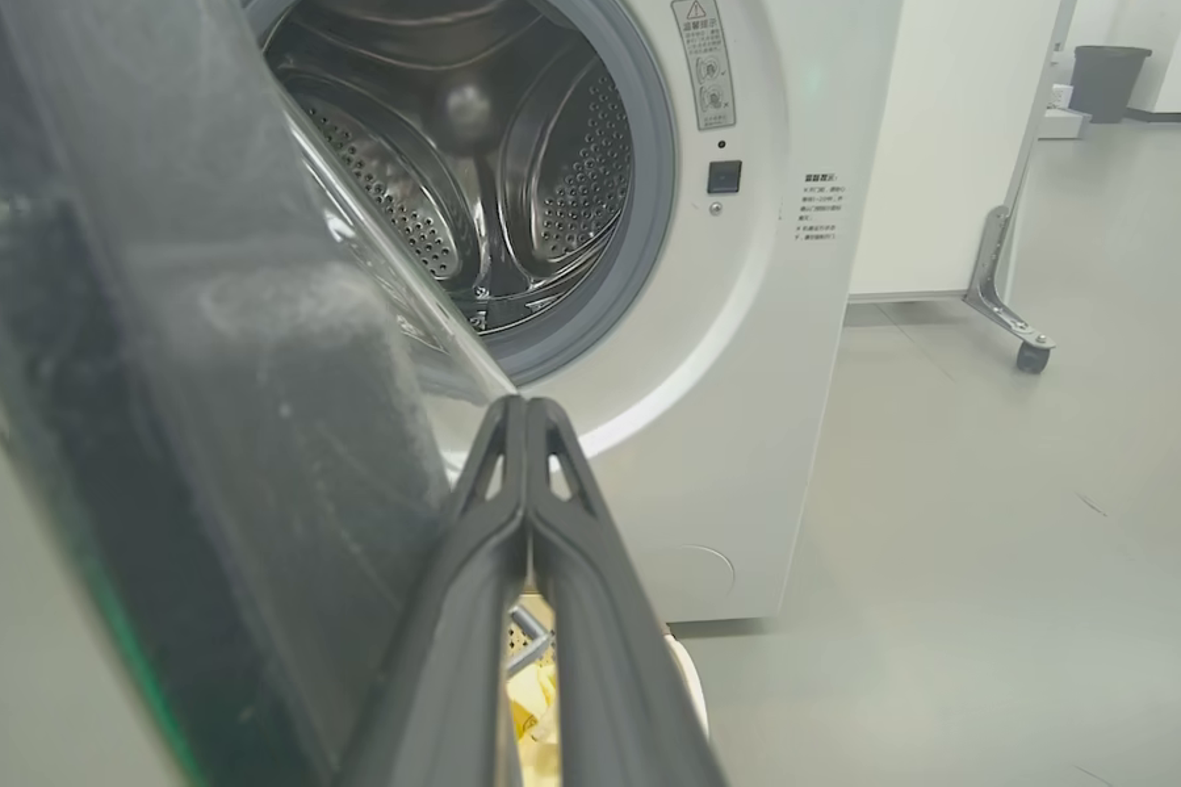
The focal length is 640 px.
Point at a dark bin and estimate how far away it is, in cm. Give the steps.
Pixel: (1106, 78)
Edge pixels: (1104, 122), (1112, 46)
Size in the image = sqrt((1112 - 1104)**2 + (122 - 46)**2) = 76 px
Real size ~ 30.6 cm
Distance from the camera = focal length * real size / size in the image = 640 * 30.6 / 76 = 257.7 cm
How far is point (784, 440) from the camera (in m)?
0.53
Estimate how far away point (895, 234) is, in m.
1.12
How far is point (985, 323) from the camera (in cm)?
121.2
